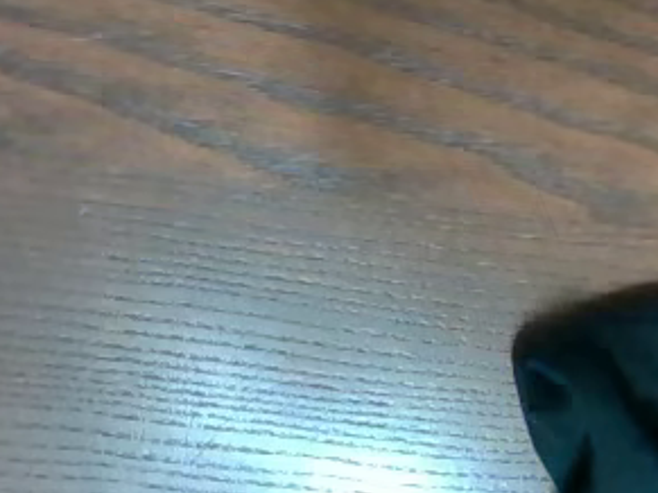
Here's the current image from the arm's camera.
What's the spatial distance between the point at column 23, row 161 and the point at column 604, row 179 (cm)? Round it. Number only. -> 15
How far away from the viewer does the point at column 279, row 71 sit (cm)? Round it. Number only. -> 19
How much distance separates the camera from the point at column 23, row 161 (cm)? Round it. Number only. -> 20
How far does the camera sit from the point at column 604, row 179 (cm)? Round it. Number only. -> 20
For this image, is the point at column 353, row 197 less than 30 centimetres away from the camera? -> yep
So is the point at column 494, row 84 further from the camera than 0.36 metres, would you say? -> nope
